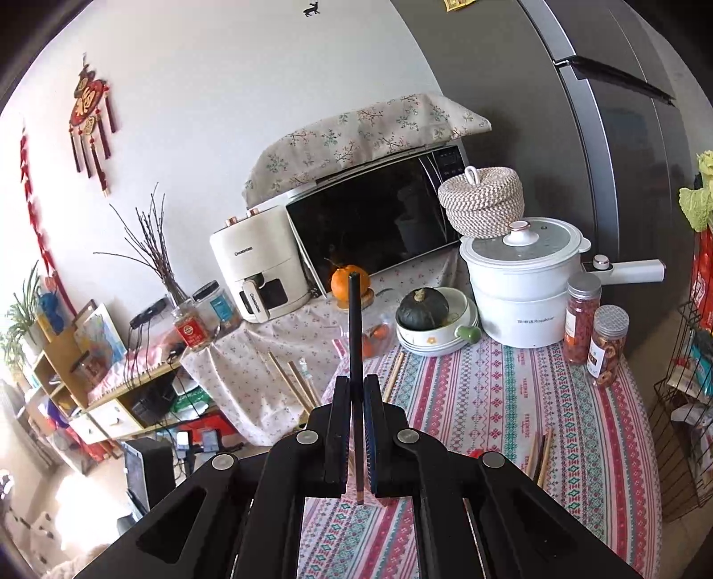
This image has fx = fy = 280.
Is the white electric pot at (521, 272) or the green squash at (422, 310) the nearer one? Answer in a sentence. Comparing the white electric pot at (521, 272) and the green squash at (422, 310), the smaller distance from the camera belongs to the white electric pot.
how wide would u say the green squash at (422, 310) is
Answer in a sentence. A grasp on the green squash at (422, 310) requires a jaw opening of about 3.9 in.
